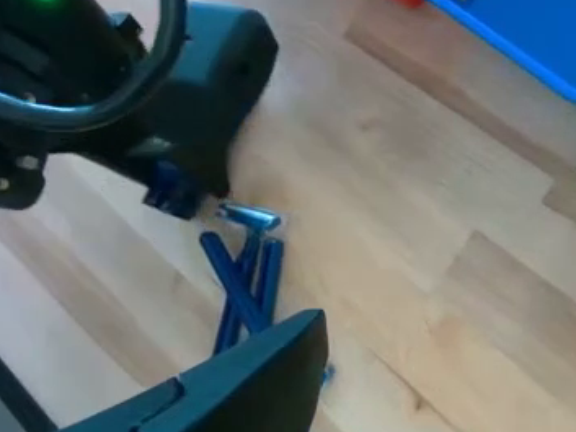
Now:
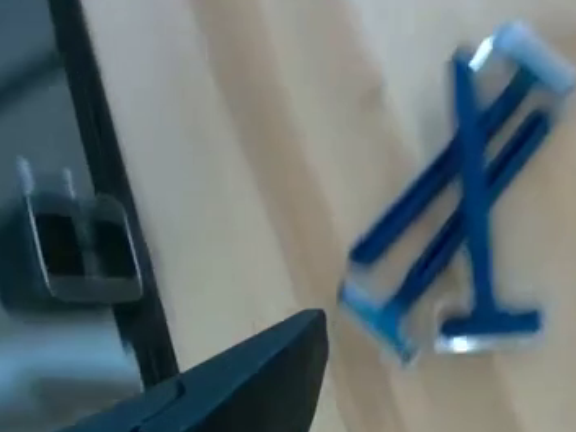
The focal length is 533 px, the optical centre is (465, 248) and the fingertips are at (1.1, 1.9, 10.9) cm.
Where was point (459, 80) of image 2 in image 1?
[211, 251]
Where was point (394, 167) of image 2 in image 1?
[206, 317]
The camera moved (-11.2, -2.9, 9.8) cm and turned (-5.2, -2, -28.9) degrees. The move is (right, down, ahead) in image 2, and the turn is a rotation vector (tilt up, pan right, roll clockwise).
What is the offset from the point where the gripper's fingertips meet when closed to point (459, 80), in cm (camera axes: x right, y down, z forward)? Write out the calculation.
Match in image 1: (211, 251)
Lens distortion: small
Corrected for the turn = (211, 251) rotated by (5.2, 2, 28.9) degrees = (271, 86)
Disparity in x = 271 − 459 = -188 px
Pixels from centre = 271 − 465 = -194 px
Depth = (focal length × move right − pixels from centre × move ahead) / disparity = (533 × (-11.2) − (-194) × 9.8) / (-188) = (-5969.6 − (-1901.2)) / (-188) = -4068.4 / (-188) = 21.6 cm
Right of the camera = (x − centre x) × depth / focal length = (459 − 465) × 21.6 / 533 = -0.2 cm
Down from the camera = (y − centre y) × depth / focal length = (80 − 248) × 21.6 / 533 = -6.8 cm
Offset = (right, down, depth) − fingertips = (-0.2, -6.8, 21.6) − (1.1, 1.9, 10.9) = (-1.3, -8.7, 10.7) cm
If I closed now, would that point be between the fingertips? no
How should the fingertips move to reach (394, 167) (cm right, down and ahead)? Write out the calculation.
Match in image 1: (206, 317)
Lens distortion: small
Corrected for the turn = (206, 317) rotated by (5.2, 2, 28.9) degrees = (238, 142)
Disparity in x = 238 − 394 = -156 px
Pixels from centre = 238 − 465 = -227 px
Depth = (focal length × move right − pixels from centre × move ahead) / disparity = (533 × (-11.2) − (-227) × 9.8) / (-156) = (-5969.6 − (-2224.6)) / (-156) = -3745 / (-156) = 24.0 cm
Right of the camera = (x − centre x) × depth / focal length = (394 − 465) × 24.0 / 533 = -3.2 cm
Down from the camera = (y − centre y) × depth / focal length = (167 − 248) × 24.0 / 533 = -3.6 cm
Offset = (right, down, depth) − fingertips = (-3.2, -3.6, 24.0) − (1.1, 1.9, 10.9) = (-4.3, -5.5, 13.1) cm
If I closed now, would that point be between the fingertips? no
